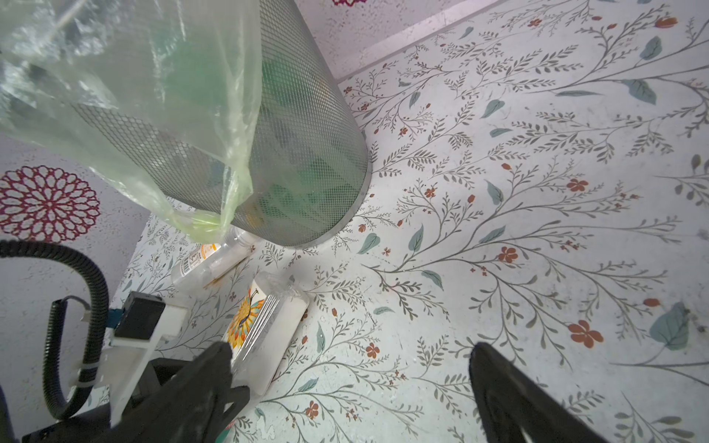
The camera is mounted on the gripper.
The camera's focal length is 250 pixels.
### closer to camera: the surface at (414, 61) or the surface at (644, 143)?
The surface at (644, 143)

### Is the gap between the camera and the surface at (420, 98) smaller than 20 cm? Write 1 for yes and 0 for no.
0

### whether the surface at (328, 366) is farther from the viewer than the surface at (402, 188)
Write 1 for yes and 0 for no.
0

### What is the depth value of the surface at (157, 63), in centimeters?
~13.8 cm

